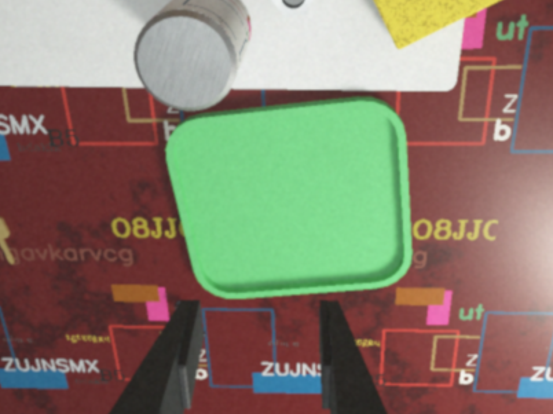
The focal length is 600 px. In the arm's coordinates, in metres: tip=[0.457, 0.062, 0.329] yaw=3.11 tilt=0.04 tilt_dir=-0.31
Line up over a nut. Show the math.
Nut: at (288, 7)
Spot straight below the gripper: (300, 11)
Error right in the image ~ -0.010 m
Error up in the image ~ 0.007 m
Image right, in the arm's axes = (cos(yaw), sin(yaw)) = (cos(3.11), sin(3.11)) = (-1.000, 0.032)
Image up, in the arm's axes = (-sin(yaw), cos(yaw)) = (-0.032, -1.000)
Move = error right * image right + error up * image up = -0.010 * (-1.000, 0.032) + 0.007 * (-0.032, -1.000) = (0.010, -0.007) m
New position = tip + move = (0.457, 0.062) + (0.010, -0.007) = (0.467, 0.055) m
Distance to move = sqrt(0.010**2 + (-0.007)**2) = 0.012 m
Lined up before moving (within 0.02 m)? 0.012 < 0.02, so yes
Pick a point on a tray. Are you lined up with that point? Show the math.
Tray: at (293, 197)
Spot straight below the gripper: (300, 11)
Error right in the image ~ -0.007 m
Error up in the image ~ -0.181 m
Image right, in the arm's axes = (cos(yaw), sin(yaw)) = (cos(3.11), sin(3.11)) = (-1.000, 0.032)
Image up, in the arm's axes = (-sin(yaw), cos(yaw)) = (-0.032, -1.000)
Move = error right * image right + error up * image up = -0.007 * (-1.000, 0.032) + (-0.181) * (-0.032, -1.000) = (0.013, 0.181) m
New position = tip + move = (0.457, 0.062) + (0.013, 0.181) = (0.470, 0.243) m
Distance to move = sqrt(0.013**2 + 0.181**2) = 0.181 m
Lined up (within 0.02 m)? 0.181 >= 0.02, so no
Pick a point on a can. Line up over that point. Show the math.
Can: at (193, 47)
Spot straight below the gripper: (300, 11)
Error right in the image ~ -0.072 m
Error up in the image ~ 0.000 m
Image right, in the arm's axes = (cos(yaw), sin(yaw)) = (cos(3.11), sin(3.11)) = (-1.000, 0.032)
Image up, in the arm's axes = (-sin(yaw), cos(yaw)) = (-0.032, -1.000)
Move = error right * image right + error up * image up = -0.072 * (-1.000, 0.032) + 0.000 * (-0.032, -1.000) = (0.072, -0.002) m
New position = tip + move = (0.457, 0.062) + (0.072, -0.002) = (0.529, 0.060) m
Distance to move = sqrt(0.072**2 + (-0.002)**2) = 0.072 m
Lined up before moving (within 0.02 m)? 0.072 >= 0.02, so no
